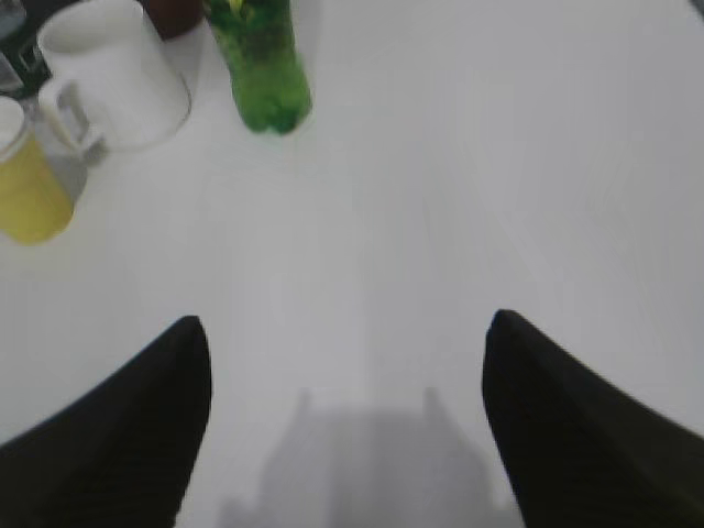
pixel (534, 484) z distance from camera (inches):
3.6
